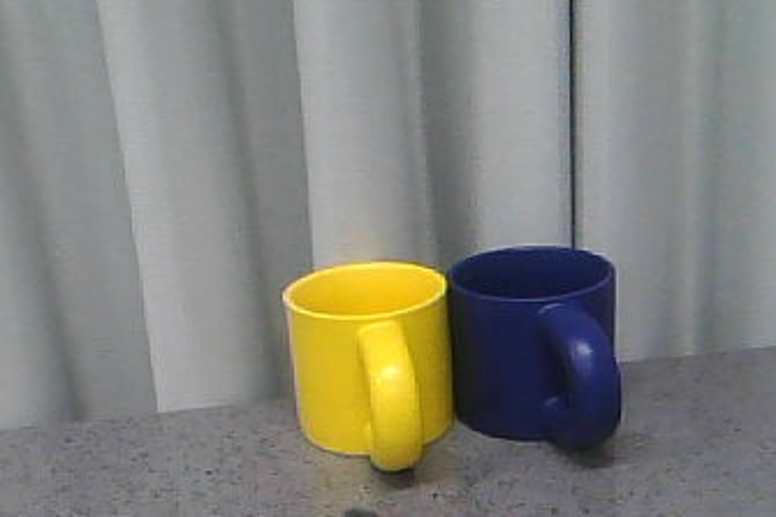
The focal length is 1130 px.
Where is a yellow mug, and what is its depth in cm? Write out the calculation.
Pixel: (367, 323)
Opposite edges: (294, 371), (447, 362)
Size in pixels = sqrt((447 - 294)^2 + (371 - 362)^2) = 153 px
True size: about 8.2 cm
Depth = focal length * true size / size in pixels = 1130 * 8.2 / 153 = 60.6 cm
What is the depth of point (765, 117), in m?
0.640
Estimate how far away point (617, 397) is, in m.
0.548
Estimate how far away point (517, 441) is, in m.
0.603
